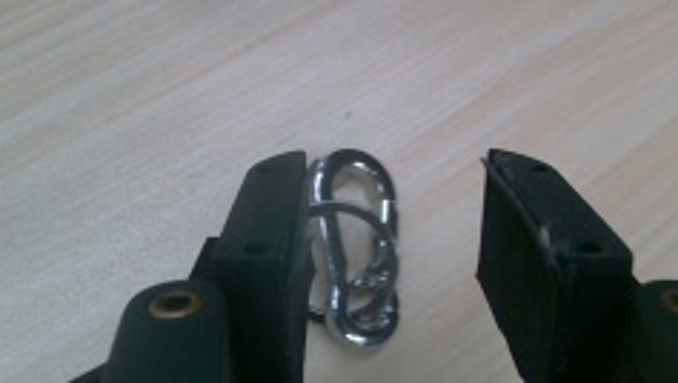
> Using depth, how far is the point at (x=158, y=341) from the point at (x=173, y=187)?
roughly 9.1 cm
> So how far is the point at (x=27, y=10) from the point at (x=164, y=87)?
roughly 4.1 cm
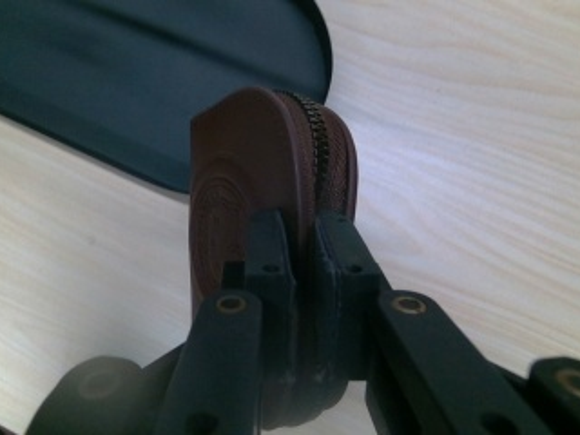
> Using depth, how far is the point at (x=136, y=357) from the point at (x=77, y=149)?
roughly 15.0 cm
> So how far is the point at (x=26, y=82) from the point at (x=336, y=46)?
roughly 21.5 cm
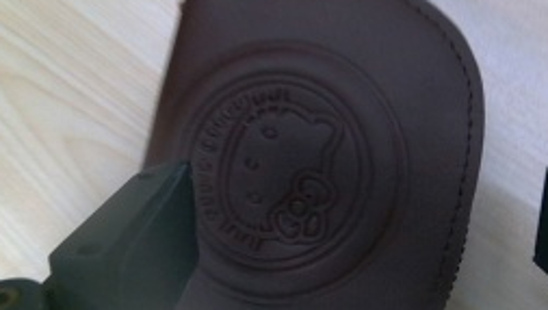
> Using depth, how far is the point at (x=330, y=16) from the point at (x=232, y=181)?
roughly 4.7 cm
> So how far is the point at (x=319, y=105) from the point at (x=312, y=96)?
roughly 0.3 cm
